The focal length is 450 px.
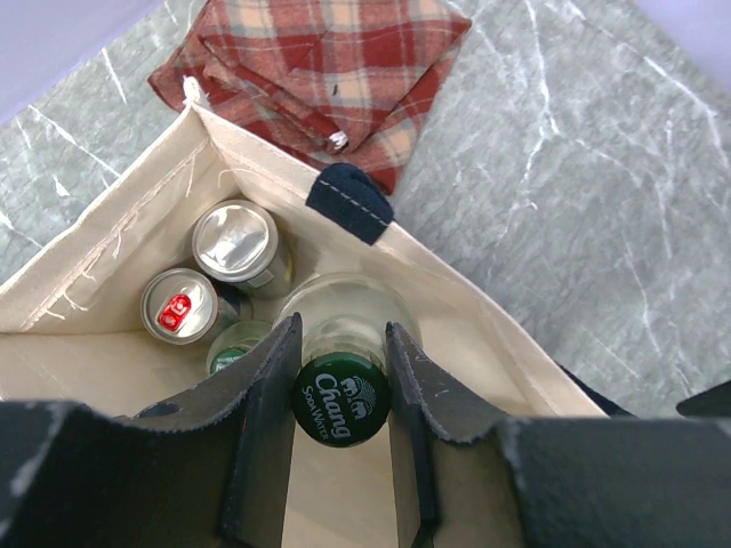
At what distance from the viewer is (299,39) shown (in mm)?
436

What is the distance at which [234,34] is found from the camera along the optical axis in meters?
0.424

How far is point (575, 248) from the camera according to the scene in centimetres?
46.4

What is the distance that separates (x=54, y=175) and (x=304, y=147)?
0.251 m

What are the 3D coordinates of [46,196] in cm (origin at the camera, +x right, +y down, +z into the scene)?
(-31.2, -7.9, 43.5)

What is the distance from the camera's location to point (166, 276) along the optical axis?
301mm

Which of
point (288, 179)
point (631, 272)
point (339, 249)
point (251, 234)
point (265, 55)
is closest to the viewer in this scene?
point (288, 179)

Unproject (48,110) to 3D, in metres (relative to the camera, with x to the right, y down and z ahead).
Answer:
(-0.318, -0.168, 0.445)

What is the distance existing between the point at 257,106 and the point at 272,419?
422mm

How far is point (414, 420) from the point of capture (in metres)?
0.034

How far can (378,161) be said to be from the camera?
0.434 meters

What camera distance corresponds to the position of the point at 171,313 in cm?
29.9

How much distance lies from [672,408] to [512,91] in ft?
1.211

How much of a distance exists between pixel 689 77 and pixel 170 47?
1.868 feet

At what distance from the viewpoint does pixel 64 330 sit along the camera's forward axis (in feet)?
0.713

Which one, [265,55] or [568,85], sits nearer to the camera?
[265,55]

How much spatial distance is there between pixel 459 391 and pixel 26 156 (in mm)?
516

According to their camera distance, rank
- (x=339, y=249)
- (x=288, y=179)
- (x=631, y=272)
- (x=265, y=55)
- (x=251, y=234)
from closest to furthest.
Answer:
(x=288, y=179)
(x=251, y=234)
(x=339, y=249)
(x=265, y=55)
(x=631, y=272)

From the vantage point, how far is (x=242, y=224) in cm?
29.2

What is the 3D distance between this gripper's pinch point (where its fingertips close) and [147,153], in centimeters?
11.1

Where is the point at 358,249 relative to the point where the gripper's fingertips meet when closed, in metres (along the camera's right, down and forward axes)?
(0.002, -0.035, 0.130)

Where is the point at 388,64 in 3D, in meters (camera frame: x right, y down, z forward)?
(0.025, -0.209, 0.437)

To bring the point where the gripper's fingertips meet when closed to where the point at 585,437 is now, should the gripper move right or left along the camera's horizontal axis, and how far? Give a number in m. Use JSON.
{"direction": "right", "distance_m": 0.023}

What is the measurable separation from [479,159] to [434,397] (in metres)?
0.425

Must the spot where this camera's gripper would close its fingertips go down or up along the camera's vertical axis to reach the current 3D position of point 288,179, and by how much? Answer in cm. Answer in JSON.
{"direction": "up", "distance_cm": 6.2}

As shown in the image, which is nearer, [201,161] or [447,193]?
[201,161]
